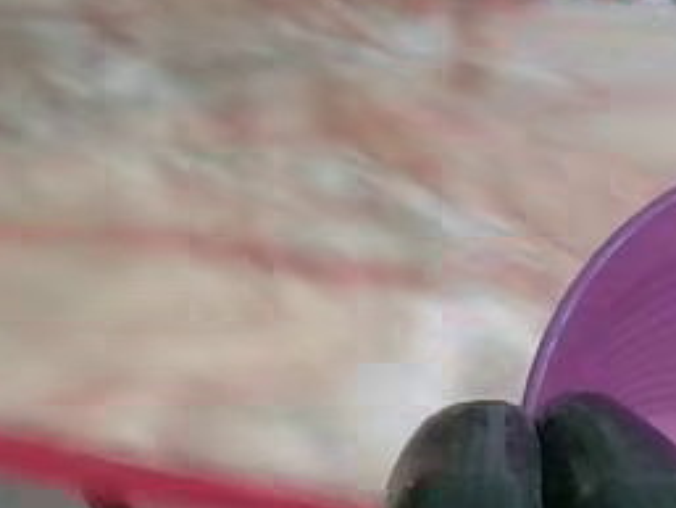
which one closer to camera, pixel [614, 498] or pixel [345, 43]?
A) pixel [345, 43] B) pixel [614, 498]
B)
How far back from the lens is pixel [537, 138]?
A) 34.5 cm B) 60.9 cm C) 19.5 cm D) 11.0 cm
B)
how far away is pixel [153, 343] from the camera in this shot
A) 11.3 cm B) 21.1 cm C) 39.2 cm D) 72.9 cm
C)
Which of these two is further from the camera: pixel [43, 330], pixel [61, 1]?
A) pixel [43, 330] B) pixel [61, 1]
B)
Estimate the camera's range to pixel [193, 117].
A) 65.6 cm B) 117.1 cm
A)
